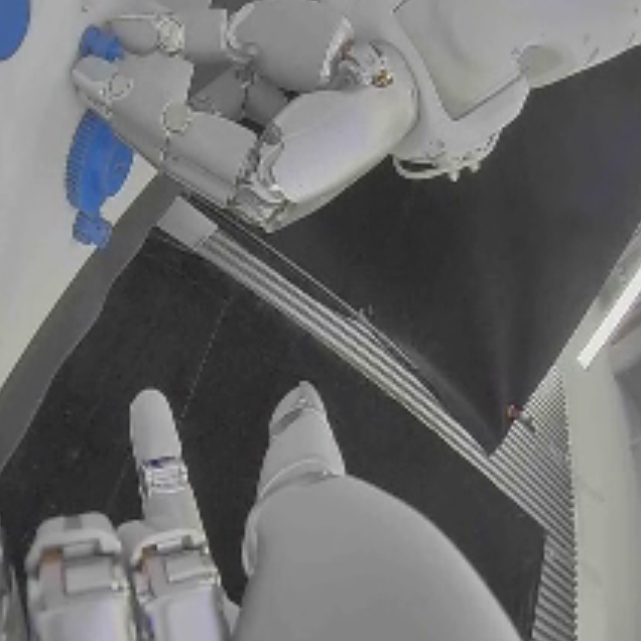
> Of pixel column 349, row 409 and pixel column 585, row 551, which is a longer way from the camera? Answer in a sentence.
Of pixel column 349, row 409 and pixel column 585, row 551, the more remote from the camera is pixel column 585, row 551.
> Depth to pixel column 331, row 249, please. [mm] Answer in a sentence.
Pixel column 331, row 249 is at a depth of 1054 mm.
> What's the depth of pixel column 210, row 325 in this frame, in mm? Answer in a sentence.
From the viewpoint of this photo, pixel column 210, row 325 is 920 mm away.
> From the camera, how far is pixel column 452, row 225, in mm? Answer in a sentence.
The picture puts pixel column 452, row 225 at a depth of 968 mm.
